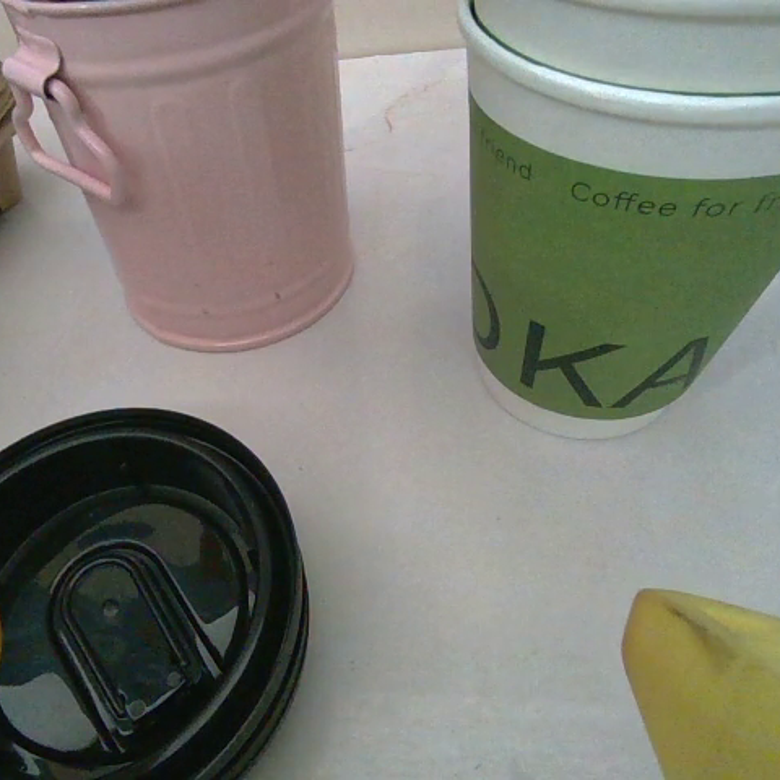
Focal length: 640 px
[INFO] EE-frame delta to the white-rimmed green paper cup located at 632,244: right 2.5 in, then up 1.6 in, then forward 2.3 in
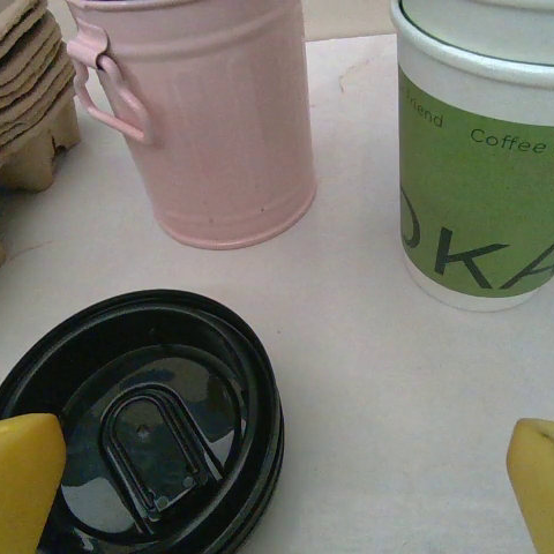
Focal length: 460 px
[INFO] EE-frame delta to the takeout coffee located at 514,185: right 2.6 in, then up 1.5 in, then forward 2.3 in
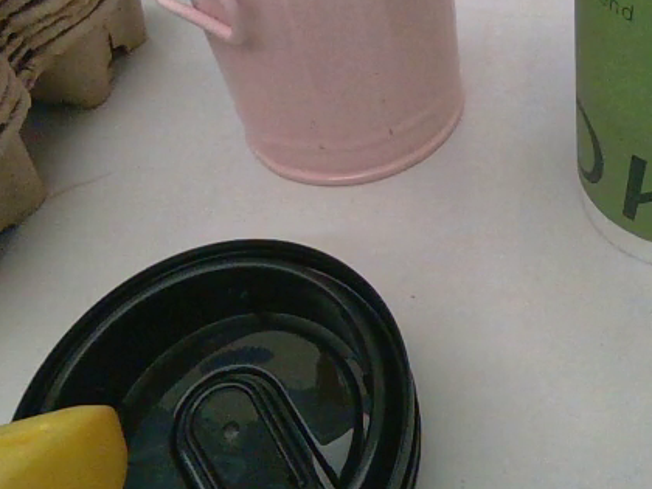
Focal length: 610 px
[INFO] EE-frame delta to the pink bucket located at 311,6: left 1.3 in, then up 1.9 in, then forward 4.3 in
